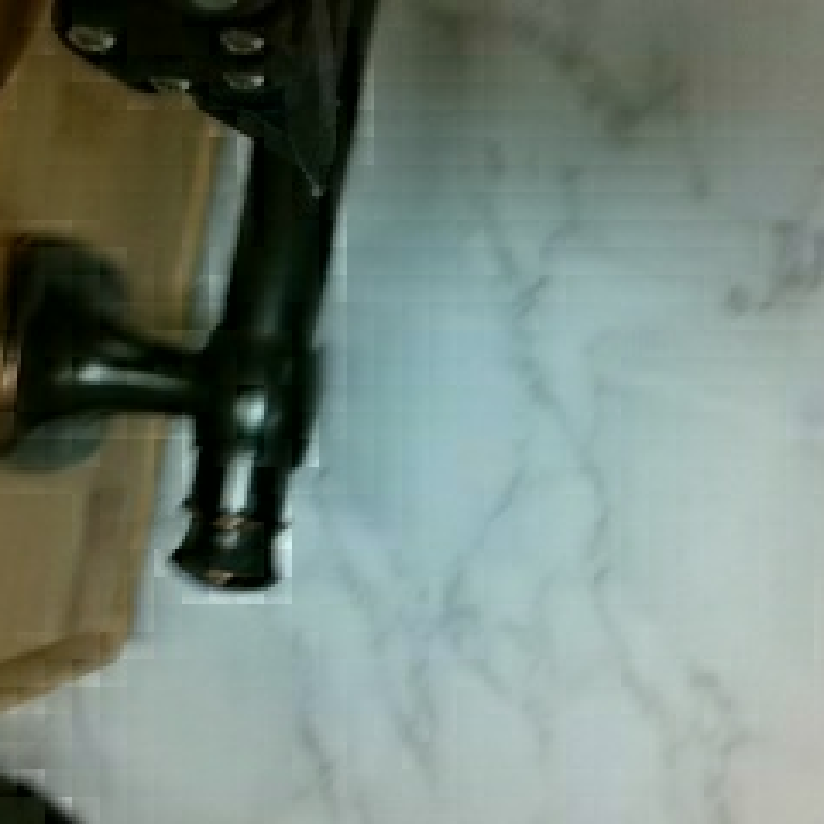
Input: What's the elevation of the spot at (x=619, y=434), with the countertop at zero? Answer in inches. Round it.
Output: 0 inches
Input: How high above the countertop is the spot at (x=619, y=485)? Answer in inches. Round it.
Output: 0 inches
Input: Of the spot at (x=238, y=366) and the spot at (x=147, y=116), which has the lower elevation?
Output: The spot at (x=147, y=116)
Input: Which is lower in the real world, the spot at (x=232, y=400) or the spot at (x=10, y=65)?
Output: The spot at (x=232, y=400)
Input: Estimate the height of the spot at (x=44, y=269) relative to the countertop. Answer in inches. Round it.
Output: 4 inches
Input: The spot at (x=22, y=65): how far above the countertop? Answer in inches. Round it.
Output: 5 inches
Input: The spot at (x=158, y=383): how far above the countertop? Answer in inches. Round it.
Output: 4 inches
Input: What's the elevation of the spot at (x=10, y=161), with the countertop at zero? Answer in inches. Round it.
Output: 4 inches
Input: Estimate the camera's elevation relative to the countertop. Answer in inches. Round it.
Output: 12 inches
